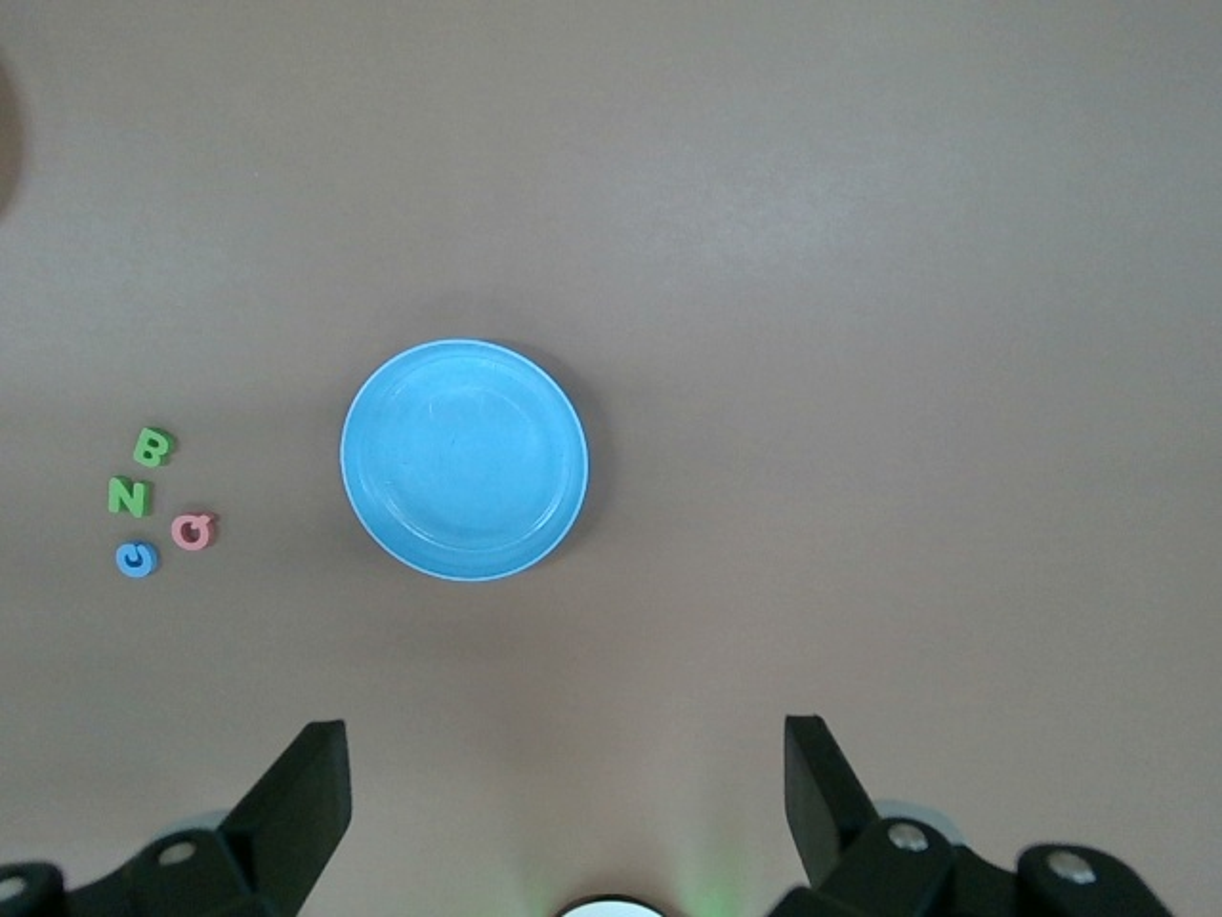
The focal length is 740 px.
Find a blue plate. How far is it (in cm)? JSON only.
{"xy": [464, 459], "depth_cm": 60.8}
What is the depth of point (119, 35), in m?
0.550
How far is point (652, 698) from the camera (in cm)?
65.6
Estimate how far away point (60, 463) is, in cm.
62.6
